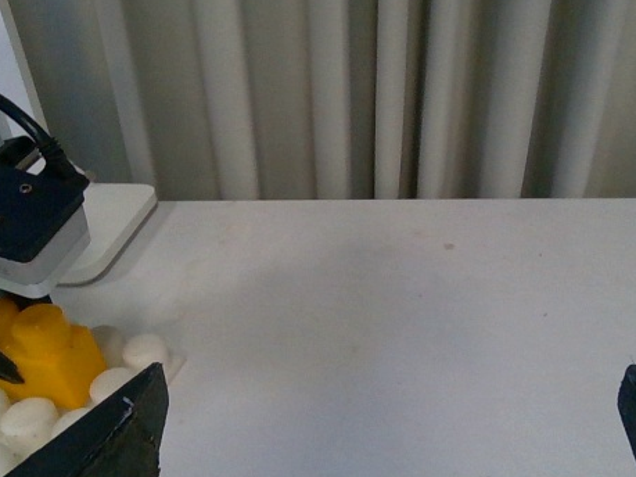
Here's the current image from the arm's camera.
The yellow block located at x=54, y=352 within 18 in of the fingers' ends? Yes
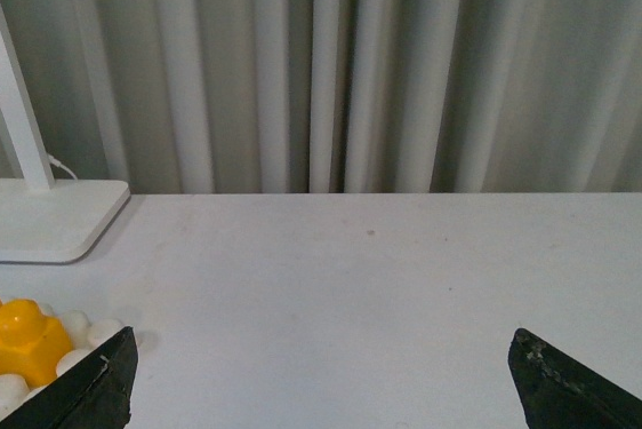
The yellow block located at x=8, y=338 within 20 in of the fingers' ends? Yes
